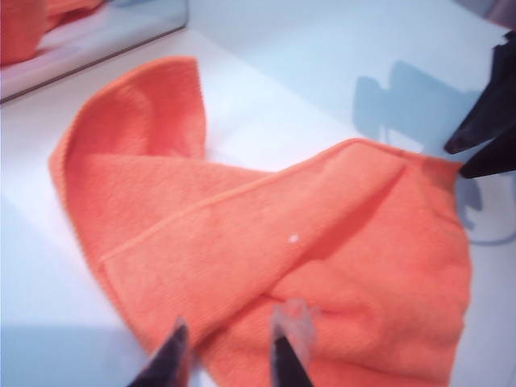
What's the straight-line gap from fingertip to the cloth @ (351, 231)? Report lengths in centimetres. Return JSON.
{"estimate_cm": 17.0}
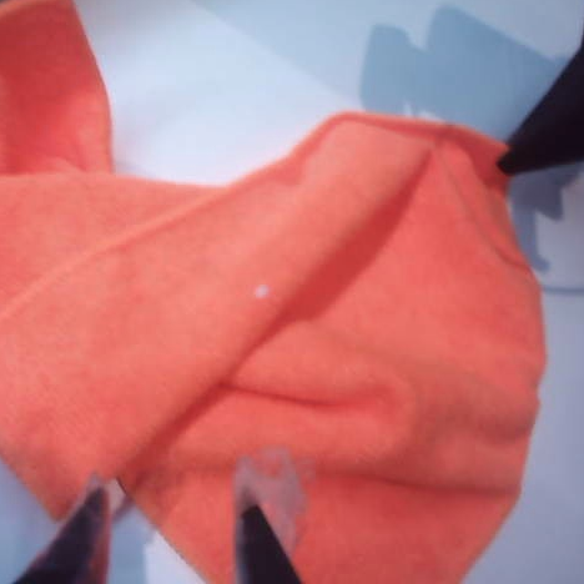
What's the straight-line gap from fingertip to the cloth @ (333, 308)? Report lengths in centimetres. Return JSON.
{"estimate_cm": 14.6}
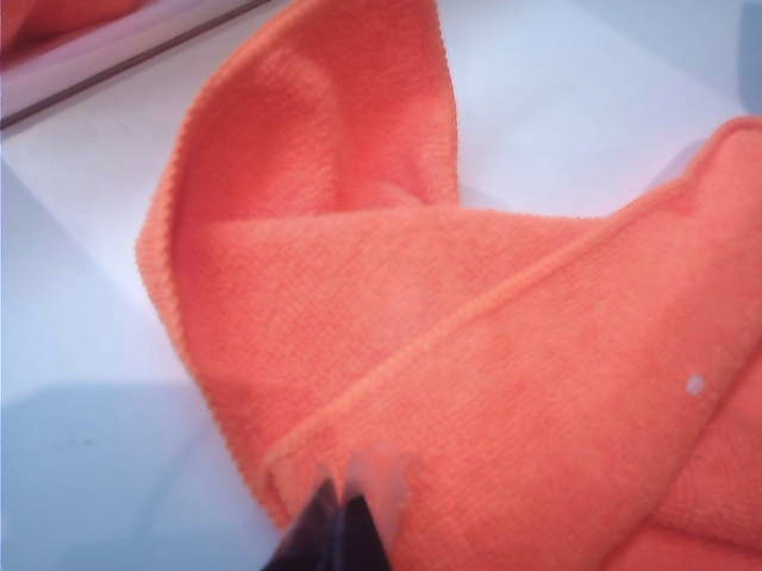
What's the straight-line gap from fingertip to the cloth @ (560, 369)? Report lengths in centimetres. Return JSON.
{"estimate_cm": 6.5}
